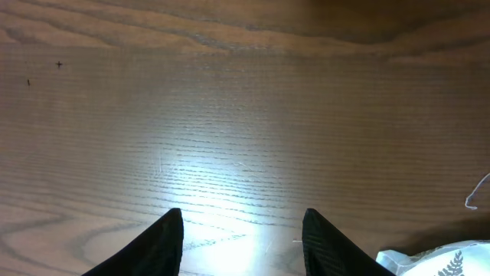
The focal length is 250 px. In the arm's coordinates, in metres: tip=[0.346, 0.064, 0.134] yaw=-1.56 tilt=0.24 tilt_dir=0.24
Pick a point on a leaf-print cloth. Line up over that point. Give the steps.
Leaf-print cloth: pixel (460, 259)
Going straight down, the gripper lands at: (251, 144)
Offset right in the image ≈ 0.194 m
Offset up in the image ≈ -0.102 m
Image right, in the arm's axes = (cos(yaw), sin(yaw)) = (cos(-1.56), sin(-1.56)) = (0.011, -1.000)
Image up, in the arm's axes = (-sin(yaw), cos(yaw)) = (1.000, 0.011)
Move = offset right × image right + offset up × image up = 0.194 × (0.011, -1.000) + (-0.102) × (1.000, 0.011) = (-0.100, -0.195) m
New position = tip + move = (0.346, 0.064) + (-0.100, -0.195) = (0.246, -0.131) m
Distance to move = √((-0.100)² + (-0.195)²) = 0.219 m
Lined up before moving (within 0.02 m)? 0.219 ≥ 0.02, so no
